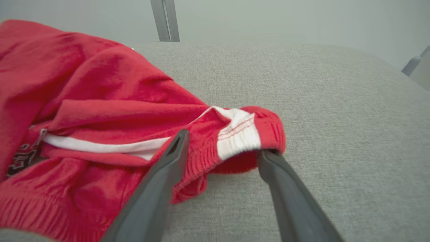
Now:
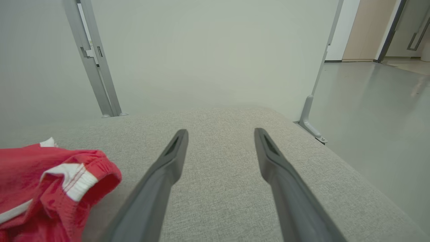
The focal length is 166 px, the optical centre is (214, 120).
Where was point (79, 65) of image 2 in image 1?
out of view
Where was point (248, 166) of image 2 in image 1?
[381, 133]
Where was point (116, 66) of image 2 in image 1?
out of view
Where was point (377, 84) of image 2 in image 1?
out of view
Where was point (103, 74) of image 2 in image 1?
out of view
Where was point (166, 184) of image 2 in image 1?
on the gripper
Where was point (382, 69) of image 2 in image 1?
out of view
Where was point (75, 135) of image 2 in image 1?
[139, 53]
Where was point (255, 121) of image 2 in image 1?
[373, 71]
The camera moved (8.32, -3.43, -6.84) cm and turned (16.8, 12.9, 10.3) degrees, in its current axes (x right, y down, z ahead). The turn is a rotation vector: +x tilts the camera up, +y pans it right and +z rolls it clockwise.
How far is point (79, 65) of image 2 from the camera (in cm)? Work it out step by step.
In image 1: out of view, so can't triangulate
Depth ≈ 57.4 cm
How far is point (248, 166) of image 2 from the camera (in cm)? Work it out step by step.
In image 1: (381, 133)
Lens distortion: too large to triangulate
Depth ≈ 26.2 cm
